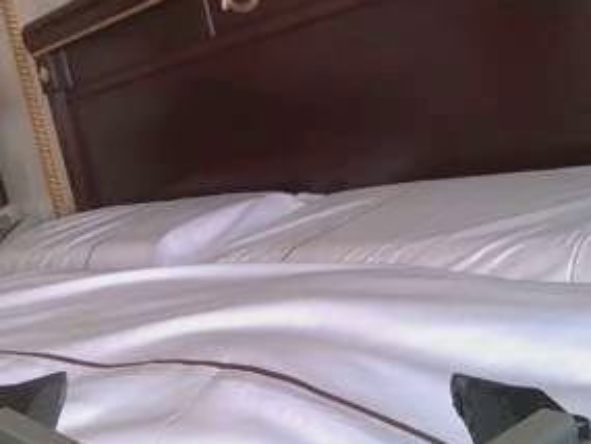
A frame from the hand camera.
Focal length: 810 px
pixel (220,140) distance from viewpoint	1.70 m
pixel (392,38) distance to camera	1.32 m
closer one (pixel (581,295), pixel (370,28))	pixel (581,295)
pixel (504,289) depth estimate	0.54 m
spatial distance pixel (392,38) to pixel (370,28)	0.05 m
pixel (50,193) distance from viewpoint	2.35 m
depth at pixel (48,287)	0.93 m
